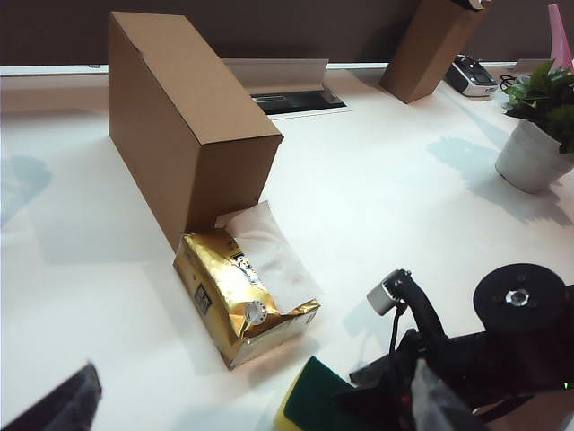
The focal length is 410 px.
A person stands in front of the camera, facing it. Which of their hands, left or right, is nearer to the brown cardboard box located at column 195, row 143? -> right
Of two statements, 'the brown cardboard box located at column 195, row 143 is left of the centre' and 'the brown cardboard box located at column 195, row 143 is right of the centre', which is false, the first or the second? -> the second
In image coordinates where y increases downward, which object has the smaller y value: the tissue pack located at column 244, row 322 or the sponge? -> the tissue pack
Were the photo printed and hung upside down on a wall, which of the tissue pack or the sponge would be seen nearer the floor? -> the tissue pack
